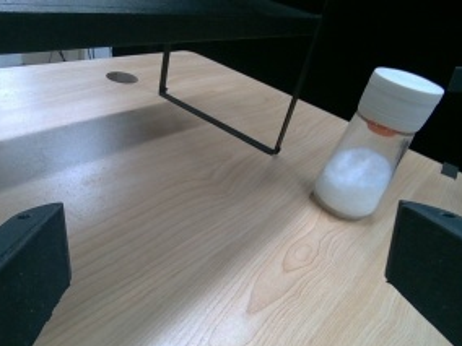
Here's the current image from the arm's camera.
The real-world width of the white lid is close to 2 in.
